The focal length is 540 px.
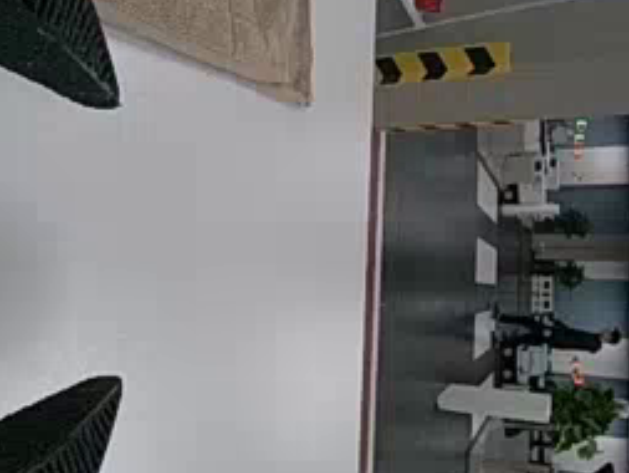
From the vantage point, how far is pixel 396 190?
3.47 m

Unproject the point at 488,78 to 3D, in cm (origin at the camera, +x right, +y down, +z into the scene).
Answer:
(73.5, -66.6, 225.1)

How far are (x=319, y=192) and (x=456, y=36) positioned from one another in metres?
1.94

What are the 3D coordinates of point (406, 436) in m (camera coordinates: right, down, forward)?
(0.641, 1.393, 3.718)

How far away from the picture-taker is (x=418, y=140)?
399.8 centimetres

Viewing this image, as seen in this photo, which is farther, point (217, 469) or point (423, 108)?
point (423, 108)

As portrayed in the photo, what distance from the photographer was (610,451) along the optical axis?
10.81 metres

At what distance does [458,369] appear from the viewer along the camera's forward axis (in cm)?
548.0

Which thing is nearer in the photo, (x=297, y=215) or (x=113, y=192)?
(x=113, y=192)

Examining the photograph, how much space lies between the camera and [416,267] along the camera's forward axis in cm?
395.7

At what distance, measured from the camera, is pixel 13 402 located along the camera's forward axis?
22.0 centimetres

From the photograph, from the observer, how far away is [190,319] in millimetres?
320

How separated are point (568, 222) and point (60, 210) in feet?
46.84

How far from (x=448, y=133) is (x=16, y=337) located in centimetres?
499.9

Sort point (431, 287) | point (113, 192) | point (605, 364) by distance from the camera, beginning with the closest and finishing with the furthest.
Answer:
point (113, 192), point (431, 287), point (605, 364)

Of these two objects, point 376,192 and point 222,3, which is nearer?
point 222,3

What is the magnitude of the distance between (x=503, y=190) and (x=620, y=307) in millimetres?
6121

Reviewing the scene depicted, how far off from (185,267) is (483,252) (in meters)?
7.12

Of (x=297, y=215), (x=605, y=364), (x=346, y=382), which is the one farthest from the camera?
(x=605, y=364)

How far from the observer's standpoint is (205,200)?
13.10 inches

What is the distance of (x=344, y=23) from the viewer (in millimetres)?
527

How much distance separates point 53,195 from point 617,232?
14.32m

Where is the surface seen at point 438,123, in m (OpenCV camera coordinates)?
(0.664, -0.603, 2.859)
